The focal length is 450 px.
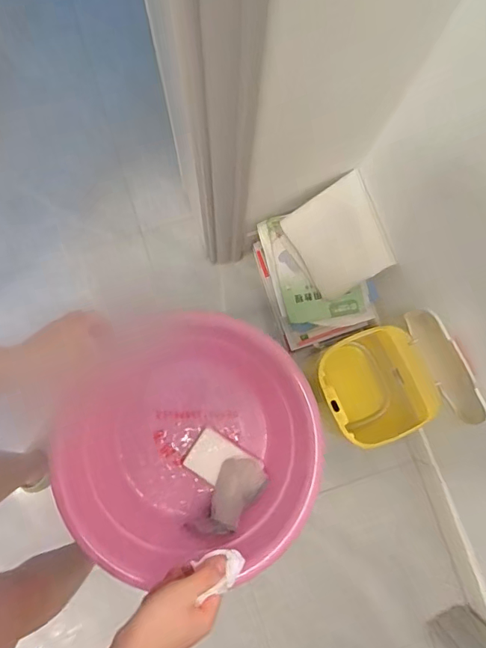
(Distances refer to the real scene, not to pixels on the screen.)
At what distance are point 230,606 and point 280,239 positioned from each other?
0.94 m

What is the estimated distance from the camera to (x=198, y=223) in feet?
3.92

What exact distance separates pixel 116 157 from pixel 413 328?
0.91m

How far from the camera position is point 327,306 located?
1054mm

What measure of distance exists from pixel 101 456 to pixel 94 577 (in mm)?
612

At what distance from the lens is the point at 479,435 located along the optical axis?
1.13 metres

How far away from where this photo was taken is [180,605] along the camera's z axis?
1.405 feet

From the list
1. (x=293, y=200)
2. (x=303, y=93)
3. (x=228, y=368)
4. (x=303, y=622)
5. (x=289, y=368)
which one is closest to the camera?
(x=289, y=368)

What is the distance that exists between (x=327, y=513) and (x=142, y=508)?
0.67 m

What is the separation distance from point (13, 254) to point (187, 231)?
498 millimetres

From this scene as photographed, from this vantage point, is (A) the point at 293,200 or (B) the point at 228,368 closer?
(B) the point at 228,368

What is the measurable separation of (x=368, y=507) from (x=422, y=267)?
2.065ft

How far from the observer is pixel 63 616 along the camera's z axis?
1.07 m

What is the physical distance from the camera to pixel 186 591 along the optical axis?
43.3 cm

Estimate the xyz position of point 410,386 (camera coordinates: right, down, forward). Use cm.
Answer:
(34.0, 12.6, 93.5)

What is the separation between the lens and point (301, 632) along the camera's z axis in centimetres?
115.1

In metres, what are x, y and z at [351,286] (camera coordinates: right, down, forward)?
(0.239, -0.084, 1.003)

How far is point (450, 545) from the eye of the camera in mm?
1128

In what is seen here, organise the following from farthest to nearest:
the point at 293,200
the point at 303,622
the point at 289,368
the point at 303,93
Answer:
the point at 303,622 → the point at 293,200 → the point at 303,93 → the point at 289,368

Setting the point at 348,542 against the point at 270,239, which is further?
the point at 348,542

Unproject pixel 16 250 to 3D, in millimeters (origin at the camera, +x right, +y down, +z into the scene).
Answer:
(-640, -209, 1236)

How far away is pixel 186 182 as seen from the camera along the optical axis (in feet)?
3.68
